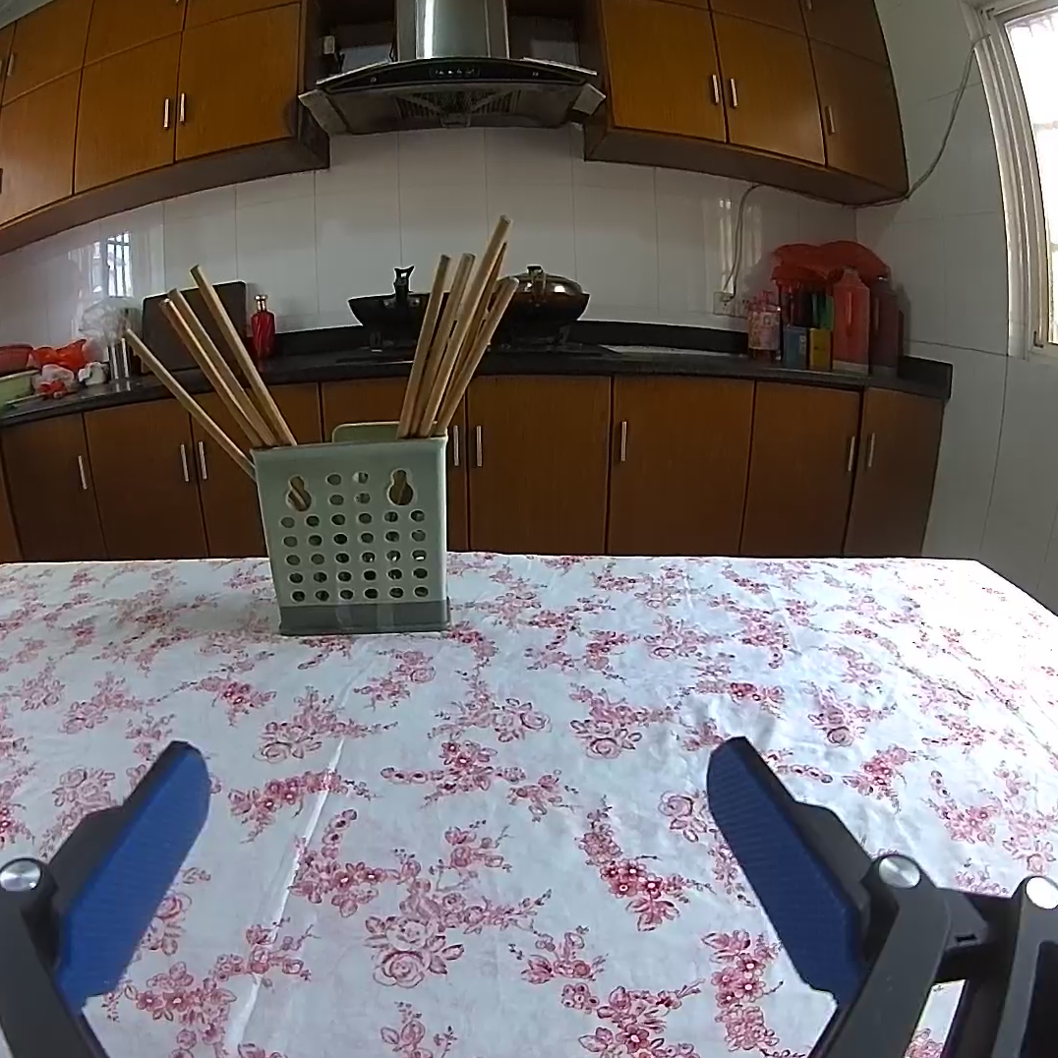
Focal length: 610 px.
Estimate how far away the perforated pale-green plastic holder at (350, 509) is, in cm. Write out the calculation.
Real size ≈ 12.5 cm
Edge pixels: (264, 530), (445, 526)
Size in the image = √((445 - 264)² + (530 - 526)²) = 181 px
Distance from the camera = focal length · real size / size in the image = 610 · 12.5 / 181 = 42.1 cm
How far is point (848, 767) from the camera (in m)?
0.274
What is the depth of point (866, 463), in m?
1.491
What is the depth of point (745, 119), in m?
1.276
